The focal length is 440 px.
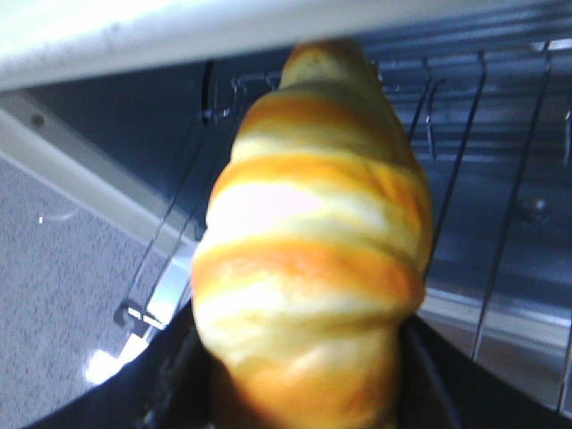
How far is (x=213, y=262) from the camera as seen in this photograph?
0.309ft

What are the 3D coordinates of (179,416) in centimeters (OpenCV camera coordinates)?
(-1.9, 3.8, 8.0)

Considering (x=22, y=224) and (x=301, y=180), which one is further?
(x=22, y=224)

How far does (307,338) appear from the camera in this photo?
8.5 cm

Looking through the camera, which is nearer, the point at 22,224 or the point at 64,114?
the point at 64,114

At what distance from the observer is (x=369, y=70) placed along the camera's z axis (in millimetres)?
127

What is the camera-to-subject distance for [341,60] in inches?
4.88

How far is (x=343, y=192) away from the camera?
0.09 m

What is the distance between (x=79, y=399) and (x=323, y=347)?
43 mm

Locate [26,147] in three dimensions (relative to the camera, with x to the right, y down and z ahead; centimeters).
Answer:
(-12.1, -2.7, 21.0)

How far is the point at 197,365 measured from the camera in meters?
0.09

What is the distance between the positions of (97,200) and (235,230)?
0.572 ft

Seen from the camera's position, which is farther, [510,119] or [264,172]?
[510,119]

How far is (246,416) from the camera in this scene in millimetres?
90

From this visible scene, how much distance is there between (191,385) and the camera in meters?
0.08

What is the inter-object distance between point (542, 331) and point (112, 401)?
15.8 cm

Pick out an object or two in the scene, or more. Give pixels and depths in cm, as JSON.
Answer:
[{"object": "bread", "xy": [313, 242], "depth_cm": 8.9}]

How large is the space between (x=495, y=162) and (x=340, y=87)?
0.15m
